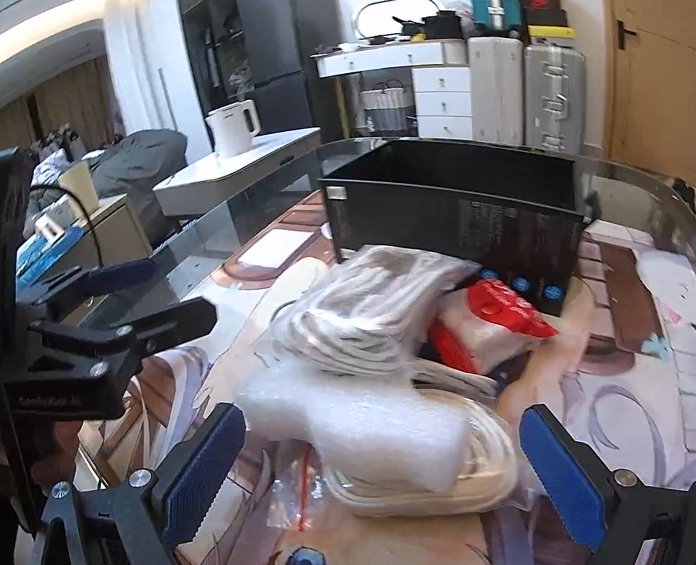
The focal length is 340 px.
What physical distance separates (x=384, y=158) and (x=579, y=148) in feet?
5.871

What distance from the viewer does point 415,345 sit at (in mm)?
130

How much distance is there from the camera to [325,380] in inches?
4.92

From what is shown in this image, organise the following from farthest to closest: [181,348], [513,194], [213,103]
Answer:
1. [213,103]
2. [513,194]
3. [181,348]

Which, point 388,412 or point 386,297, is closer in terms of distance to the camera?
point 388,412

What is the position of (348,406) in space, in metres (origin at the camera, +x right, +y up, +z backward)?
(0.000, -0.043, -0.111)

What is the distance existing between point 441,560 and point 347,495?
0.048 meters

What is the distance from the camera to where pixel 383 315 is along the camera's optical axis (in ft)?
0.396

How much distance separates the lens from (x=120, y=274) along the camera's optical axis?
0.654ft

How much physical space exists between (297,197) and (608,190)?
44.5 centimetres

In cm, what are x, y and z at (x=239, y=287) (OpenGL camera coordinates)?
(-9.3, -0.3, -27.7)

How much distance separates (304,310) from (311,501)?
0.282 feet

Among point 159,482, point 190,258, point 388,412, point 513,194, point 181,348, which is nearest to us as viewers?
point 159,482

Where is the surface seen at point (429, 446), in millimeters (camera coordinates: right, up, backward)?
(24, -50, -91)

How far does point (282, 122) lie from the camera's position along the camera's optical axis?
2295 millimetres

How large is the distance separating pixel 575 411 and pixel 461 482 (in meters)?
0.080

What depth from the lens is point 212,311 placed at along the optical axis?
0.495 feet

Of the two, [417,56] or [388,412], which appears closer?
[388,412]

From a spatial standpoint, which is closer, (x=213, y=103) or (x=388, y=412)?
(x=388, y=412)

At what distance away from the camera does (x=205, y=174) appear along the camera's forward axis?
3.752 feet

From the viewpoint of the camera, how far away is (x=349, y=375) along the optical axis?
0.409 feet

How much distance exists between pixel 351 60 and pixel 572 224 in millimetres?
2155

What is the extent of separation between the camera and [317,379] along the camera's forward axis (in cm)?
12.6
